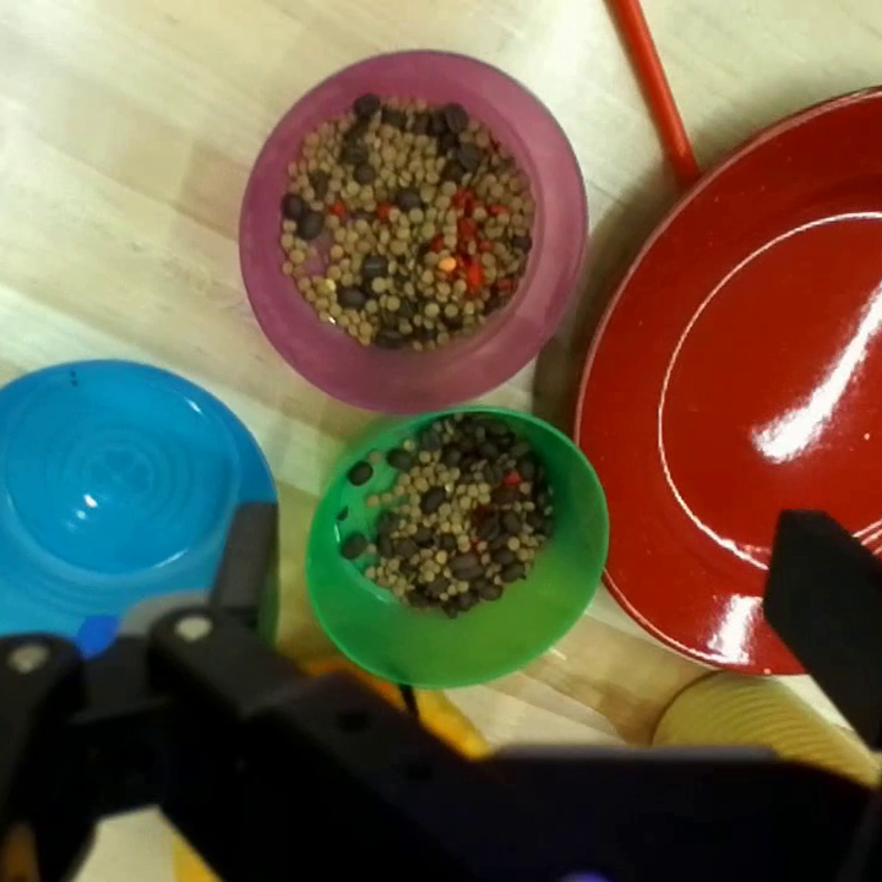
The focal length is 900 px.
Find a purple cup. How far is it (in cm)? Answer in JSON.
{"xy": [395, 381], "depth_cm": 34.6}
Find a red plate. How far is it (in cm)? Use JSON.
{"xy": [864, 350], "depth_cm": 39.4}
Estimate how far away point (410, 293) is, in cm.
33.7
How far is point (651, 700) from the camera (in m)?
0.445
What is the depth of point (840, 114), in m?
0.331
